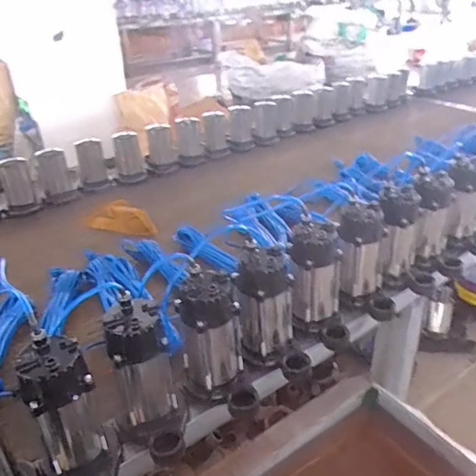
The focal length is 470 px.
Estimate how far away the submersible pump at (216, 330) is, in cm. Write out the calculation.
Endpoints: (199, 266), (231, 414)
Real span ≈ 26.7 cm
Span in the image = √((231 - 199)² + (414 - 266)²) = 151 px
Depth = focal length · real span / span in the image = 470 · 26.7 / 151 = 83.1 cm
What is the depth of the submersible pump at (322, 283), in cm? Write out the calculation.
Endpoints: (313, 220), (324, 345)
Real span ≈ 26.0 cm
Span in the image = √((324 - 313)² + (345 - 220)²) = 125 px
Depth = focal length · real span / span in the image = 470 · 26.0 / 125 = 97.8 cm
